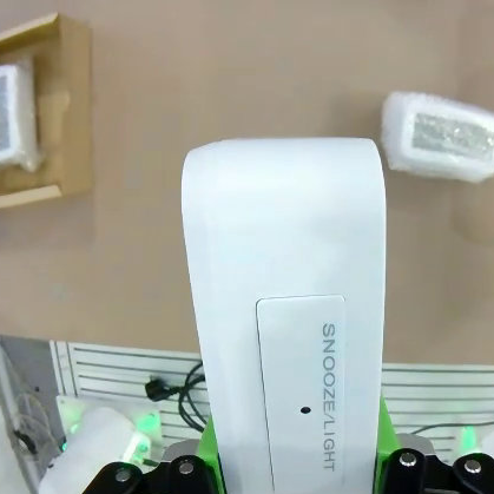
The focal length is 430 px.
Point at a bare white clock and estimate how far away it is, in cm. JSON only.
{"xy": [283, 294], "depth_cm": 9.4}
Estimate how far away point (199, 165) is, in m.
0.087
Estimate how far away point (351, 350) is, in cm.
10.0
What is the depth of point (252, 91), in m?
0.505
